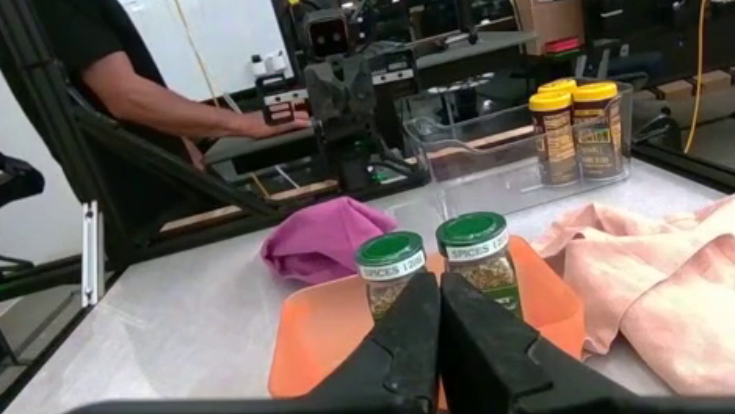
How far from the camera would you say pixel (481, 174) is?
=> Roughly 60.1 centimeters.
What depth would a depth sensor at the camera report for pixel (392, 184)?
=> Roughly 76.5 centimeters.
Pick the farther one: pixel (660, 325) or pixel (333, 254).
=> Pixel (333, 254).
How far is pixel (461, 47) from me, looking through this camera?
=> Roughly 124.2 centimeters.
